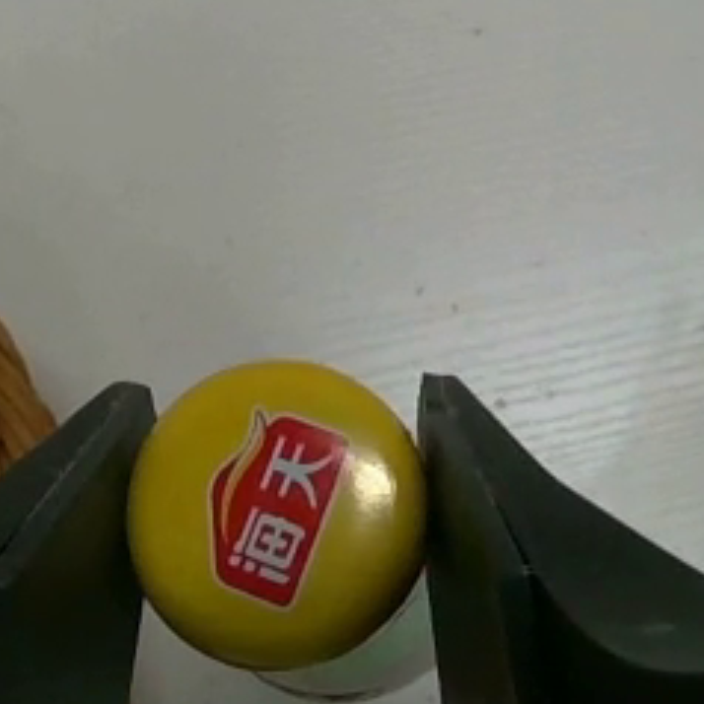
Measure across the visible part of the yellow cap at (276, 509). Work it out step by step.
True span: about 3.3 cm
Edges: (276, 362), (276, 672)
Span in pixels = 672 - 362 = 310 px
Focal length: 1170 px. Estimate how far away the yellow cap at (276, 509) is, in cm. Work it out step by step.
Distance from the camera = focal length * true span / span in pixels = 1170 * 3.3 / 310 = 12.5 cm
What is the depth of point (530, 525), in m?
0.094
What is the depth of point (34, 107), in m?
0.347
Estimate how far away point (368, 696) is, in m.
0.293
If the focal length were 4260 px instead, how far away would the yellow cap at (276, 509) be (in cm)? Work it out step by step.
Distance from the camera = focal length * true span / span in pixels = 4260 * 3.3 / 310 = 45.3 cm
